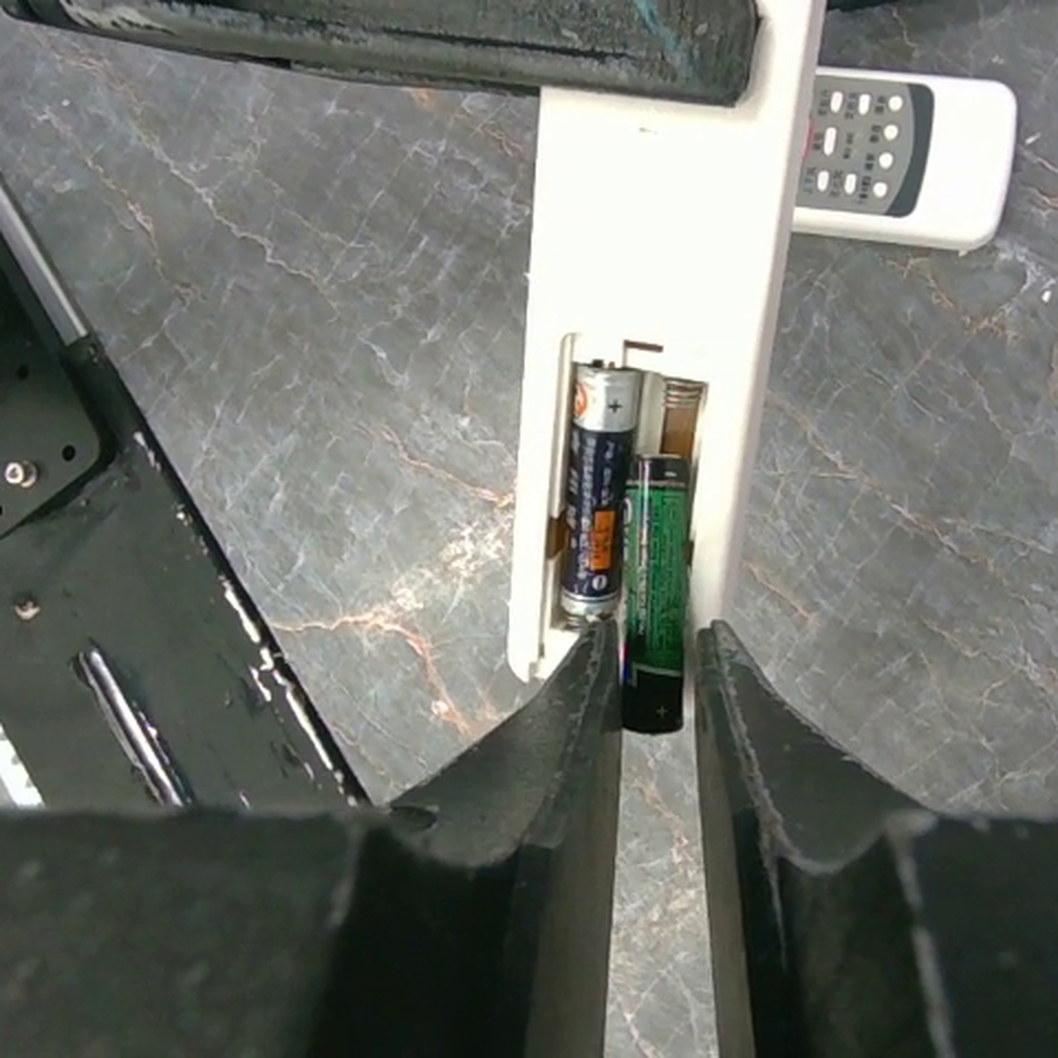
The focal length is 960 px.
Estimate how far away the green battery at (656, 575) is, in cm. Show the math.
Real size ≈ 4.4 cm
Edge pixels: (651, 733), (661, 455)
Apparent size = sqrt((661 - 651)^2 + (733 - 455)^2) = 278 px
Distance from the camera = focal length * real size / apparent size = 960 * 4.4 / 278 = 15.2 cm
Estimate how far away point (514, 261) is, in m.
0.350
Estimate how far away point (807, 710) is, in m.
0.326
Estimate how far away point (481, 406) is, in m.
0.351
